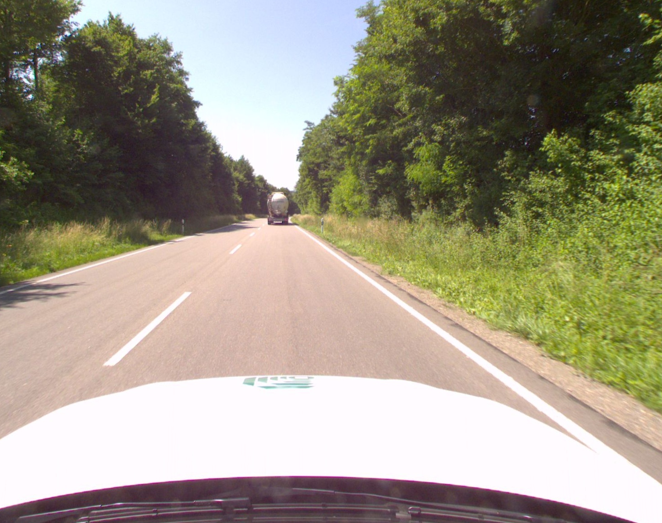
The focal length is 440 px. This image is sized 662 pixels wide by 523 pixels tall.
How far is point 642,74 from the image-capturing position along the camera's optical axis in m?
11.3

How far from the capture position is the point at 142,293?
812 centimetres

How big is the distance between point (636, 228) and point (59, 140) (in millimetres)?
24161

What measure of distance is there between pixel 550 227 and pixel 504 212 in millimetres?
4152

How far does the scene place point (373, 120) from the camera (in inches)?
1029

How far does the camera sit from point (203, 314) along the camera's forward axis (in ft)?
21.2

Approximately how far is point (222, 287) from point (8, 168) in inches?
585

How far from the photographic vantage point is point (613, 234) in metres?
9.26

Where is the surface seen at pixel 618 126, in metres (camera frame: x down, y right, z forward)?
(-3.01, 6.27, 10.43)

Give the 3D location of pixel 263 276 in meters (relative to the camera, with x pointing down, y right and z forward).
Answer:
(0.34, -1.65, 10.38)

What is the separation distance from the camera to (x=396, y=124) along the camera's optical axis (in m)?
22.9

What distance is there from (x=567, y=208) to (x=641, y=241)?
3410 mm

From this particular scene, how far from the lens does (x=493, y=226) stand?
50.2 feet

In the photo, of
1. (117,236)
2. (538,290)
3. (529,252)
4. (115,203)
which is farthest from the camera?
(115,203)

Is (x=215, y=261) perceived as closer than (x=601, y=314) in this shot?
No

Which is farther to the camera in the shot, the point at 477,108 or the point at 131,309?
the point at 477,108

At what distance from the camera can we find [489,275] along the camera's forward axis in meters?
9.71

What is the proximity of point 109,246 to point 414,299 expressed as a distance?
1411 centimetres

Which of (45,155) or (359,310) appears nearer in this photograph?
(359,310)

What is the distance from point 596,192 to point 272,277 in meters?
7.66

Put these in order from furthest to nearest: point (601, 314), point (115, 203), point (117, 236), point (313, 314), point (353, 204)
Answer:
point (353, 204) > point (115, 203) > point (117, 236) > point (313, 314) > point (601, 314)

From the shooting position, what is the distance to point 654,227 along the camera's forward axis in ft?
27.6

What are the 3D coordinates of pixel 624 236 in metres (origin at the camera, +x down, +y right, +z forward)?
(-0.50, 5.10, 8.56)
